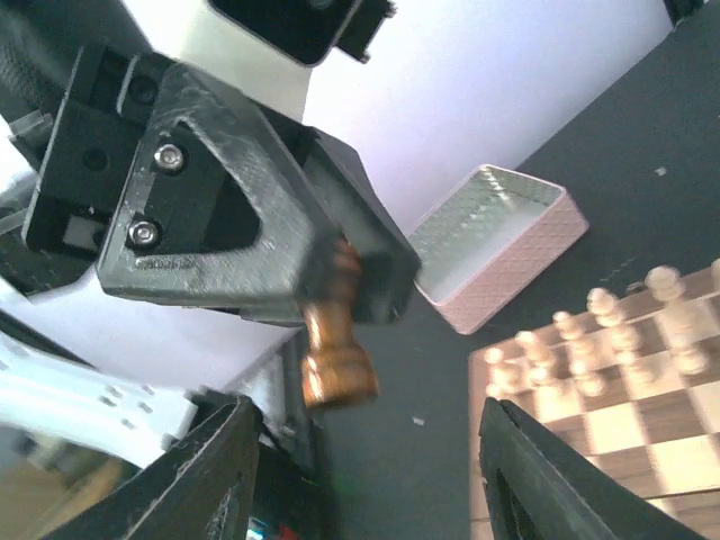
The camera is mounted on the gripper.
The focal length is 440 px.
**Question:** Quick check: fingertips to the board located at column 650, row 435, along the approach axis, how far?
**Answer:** 0.119m.

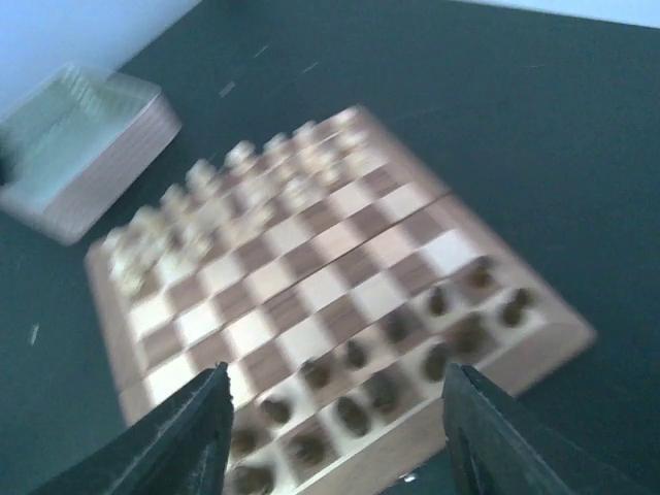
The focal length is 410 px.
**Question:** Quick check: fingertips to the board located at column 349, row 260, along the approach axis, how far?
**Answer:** 0.202m.

